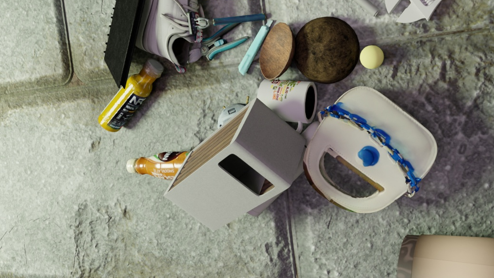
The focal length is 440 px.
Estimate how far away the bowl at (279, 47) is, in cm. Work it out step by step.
Edge pixels: (285, 23), (267, 79)
True size across the view ≈ 10.6 cm
Size in pixels = sqrt((285 - 267)^2 + (79 - 23)^2) = 59 px
Distance from the camera = focal length * true size / size in pixels = 440 * 10.6 / 59 = 79.1 cm
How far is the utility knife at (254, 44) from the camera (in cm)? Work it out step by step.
Edge pixels: (270, 19), (240, 73)
True size across the view ≈ 11.8 cm
Size in pixels = sqrt((270 - 240)^2 + (73 - 19)^2) = 62 px
Distance from the camera = focal length * true size / size in pixels = 440 * 11.8 / 62 = 83.7 cm
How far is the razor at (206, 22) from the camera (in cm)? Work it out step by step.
Edge pixels: (189, 20), (265, 19)
True size across the view ≈ 14.1 cm
Size in pixels = sqrt((265 - 189)^2 + (20 - 19)^2) = 76 px
Distance from the camera = focal length * true size / size in pixels = 440 * 14.1 / 76 = 81.6 cm
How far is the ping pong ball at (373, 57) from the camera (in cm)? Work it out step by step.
Edge pixels: (359, 57), (384, 57)
True size across the view ≈ 4.3 cm
Size in pixels = 384 - 359 = 25 px
Distance from the camera = focal length * true size / size in pixels = 440 * 4.3 / 25 = 75.7 cm
